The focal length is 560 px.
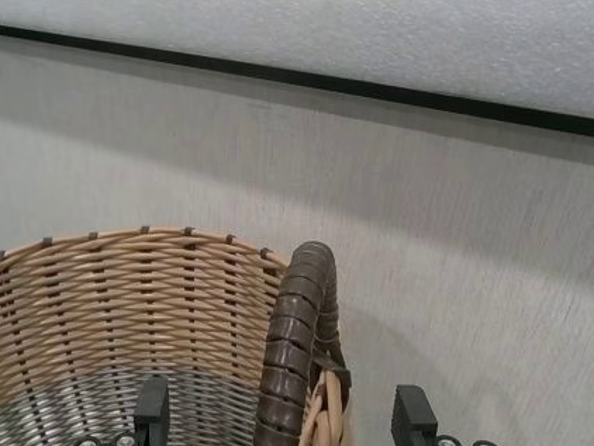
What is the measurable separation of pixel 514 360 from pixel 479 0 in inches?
11.54

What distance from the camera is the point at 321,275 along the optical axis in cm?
17.4

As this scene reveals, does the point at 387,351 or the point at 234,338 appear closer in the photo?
the point at 234,338

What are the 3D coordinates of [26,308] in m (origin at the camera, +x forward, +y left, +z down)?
(0.406, 0.208, 0.066)

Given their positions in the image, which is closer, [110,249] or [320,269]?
[320,269]

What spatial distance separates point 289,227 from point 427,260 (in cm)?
13.5

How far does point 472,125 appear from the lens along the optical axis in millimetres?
422

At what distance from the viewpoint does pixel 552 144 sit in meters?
0.402

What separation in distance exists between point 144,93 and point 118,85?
34 millimetres

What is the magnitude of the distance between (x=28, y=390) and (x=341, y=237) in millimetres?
299

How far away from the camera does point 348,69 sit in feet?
1.399

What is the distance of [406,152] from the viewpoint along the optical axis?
1.494 ft

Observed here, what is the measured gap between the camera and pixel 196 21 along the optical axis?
472 millimetres

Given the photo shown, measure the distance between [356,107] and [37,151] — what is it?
44.5cm

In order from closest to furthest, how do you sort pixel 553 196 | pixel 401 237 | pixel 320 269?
1. pixel 320 269
2. pixel 553 196
3. pixel 401 237

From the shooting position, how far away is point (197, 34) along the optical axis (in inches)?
18.77

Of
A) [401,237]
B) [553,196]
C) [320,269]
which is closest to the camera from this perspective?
[320,269]

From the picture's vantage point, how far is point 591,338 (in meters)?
0.445

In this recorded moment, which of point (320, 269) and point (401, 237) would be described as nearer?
point (320, 269)

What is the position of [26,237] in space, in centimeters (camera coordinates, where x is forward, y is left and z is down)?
(78.8, 40.2, 2.1)

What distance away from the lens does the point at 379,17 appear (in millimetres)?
400

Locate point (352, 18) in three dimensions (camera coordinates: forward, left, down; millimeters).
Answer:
(409, -39, -145)

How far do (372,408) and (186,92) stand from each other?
1.240 feet
